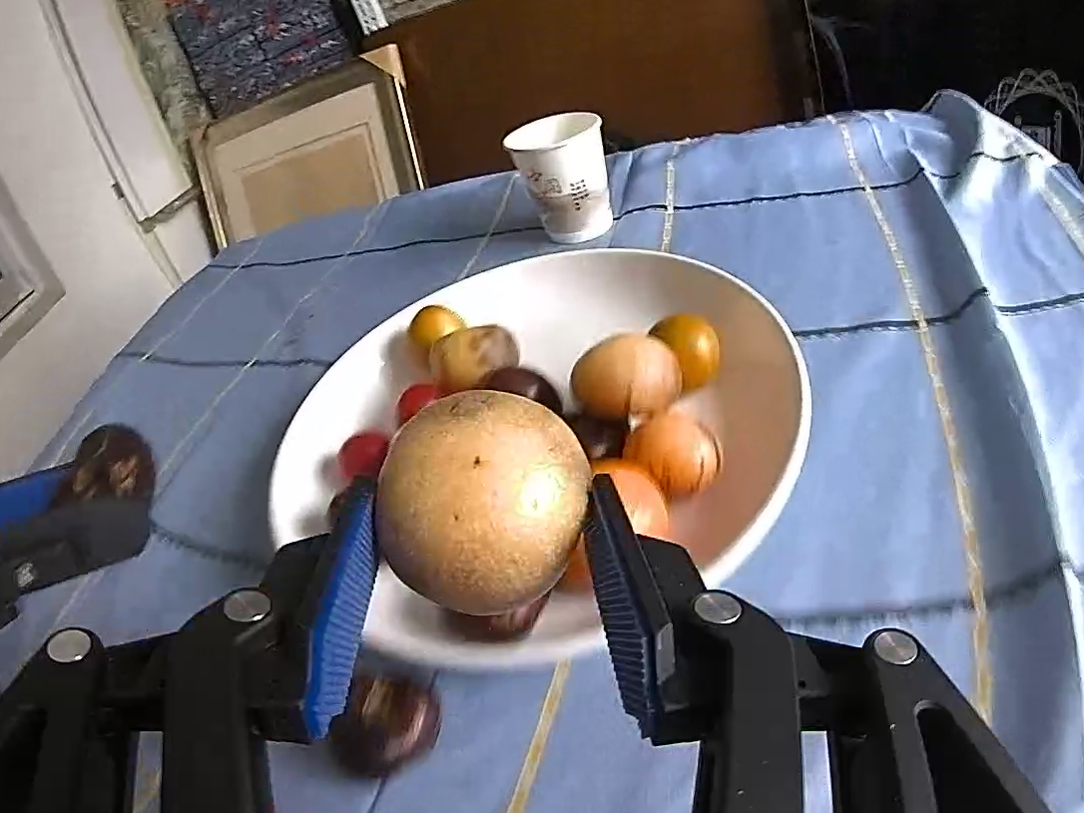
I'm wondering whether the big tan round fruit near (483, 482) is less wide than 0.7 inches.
nope
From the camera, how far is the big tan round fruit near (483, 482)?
around 4 inches
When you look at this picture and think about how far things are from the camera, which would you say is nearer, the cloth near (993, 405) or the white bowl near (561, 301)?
the cloth
